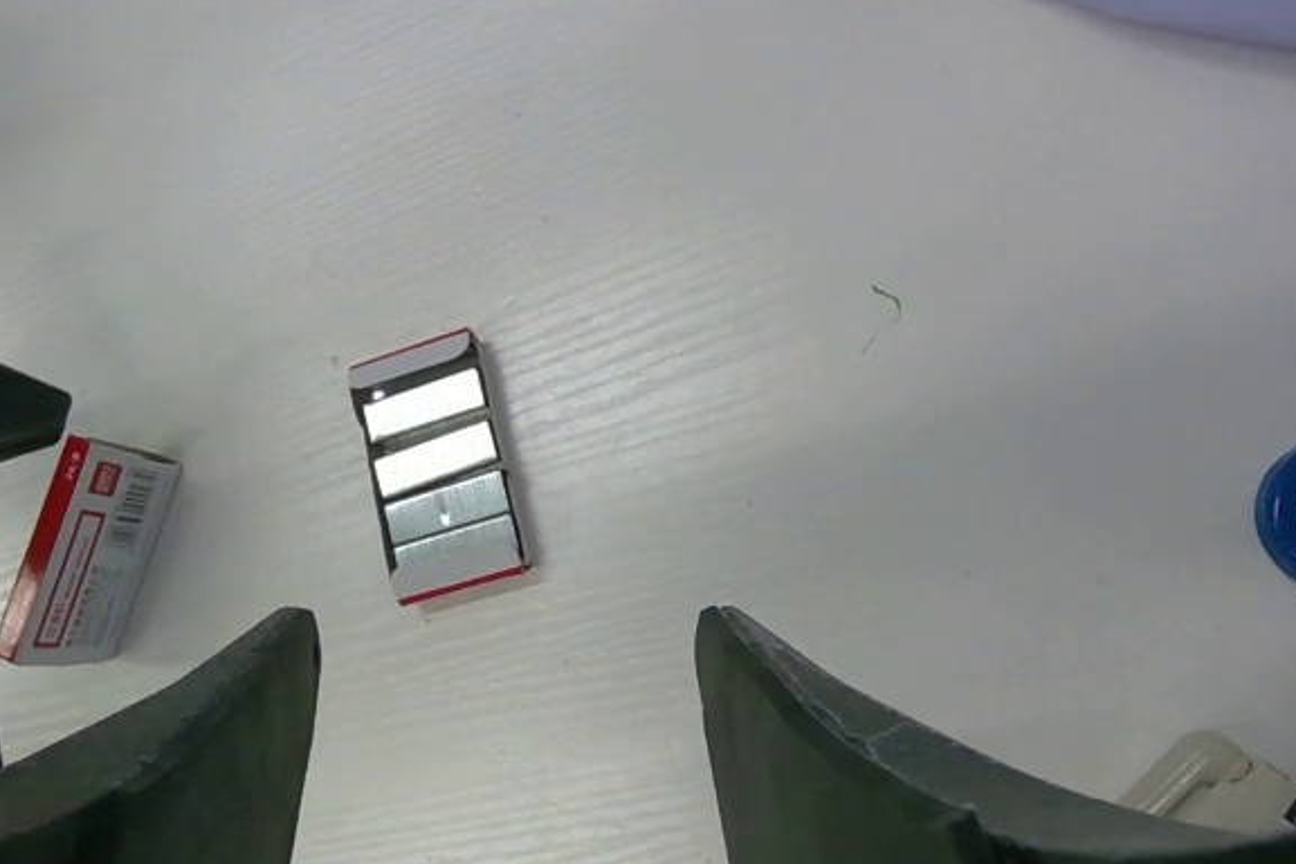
* **the small red-and-white box seen at [113, 483] len:** 7 cm
